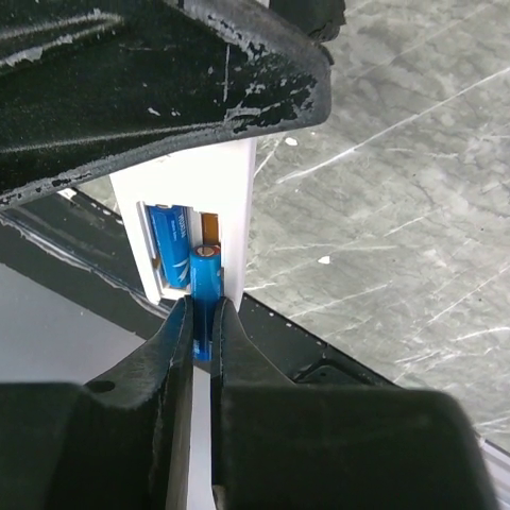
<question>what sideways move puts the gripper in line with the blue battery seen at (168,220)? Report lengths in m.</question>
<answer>0.009 metres to the left</answer>
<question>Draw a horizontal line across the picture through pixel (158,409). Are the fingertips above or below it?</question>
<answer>above</answer>
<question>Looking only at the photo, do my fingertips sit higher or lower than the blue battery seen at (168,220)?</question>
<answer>lower</answer>
